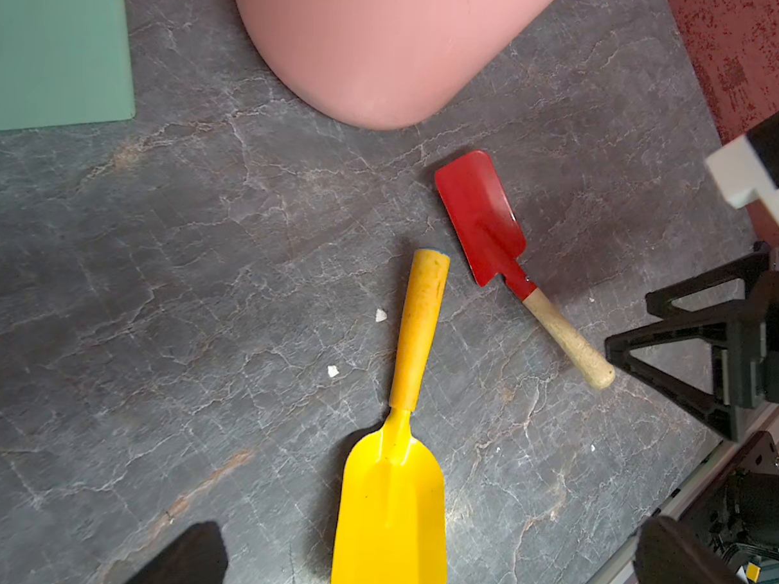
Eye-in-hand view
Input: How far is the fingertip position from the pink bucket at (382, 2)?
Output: Around 21.2 centimeters, I'd say.
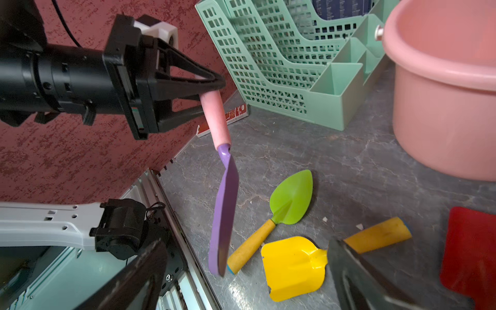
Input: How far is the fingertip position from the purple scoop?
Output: Around 3.4 centimeters, I'd say.
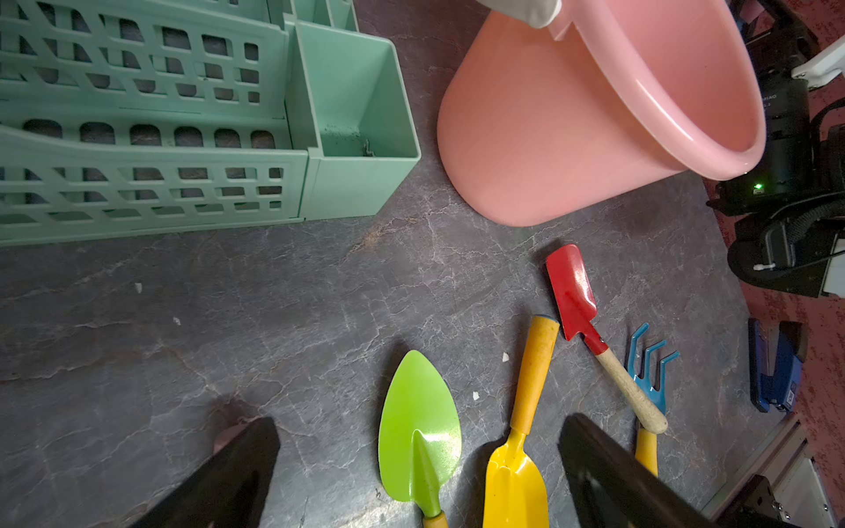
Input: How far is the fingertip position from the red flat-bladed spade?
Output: Around 30.4 centimeters, I'd say.
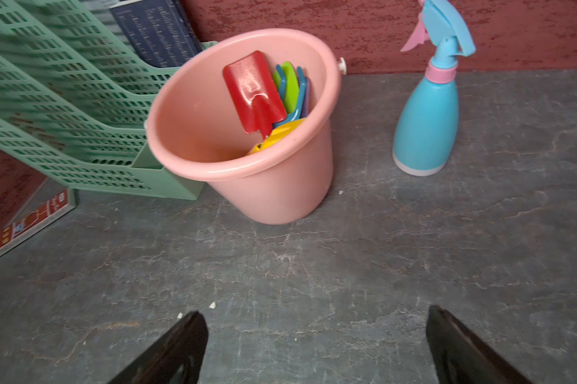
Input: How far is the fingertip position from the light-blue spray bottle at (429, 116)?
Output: Around 28.0 centimeters, I'd say.
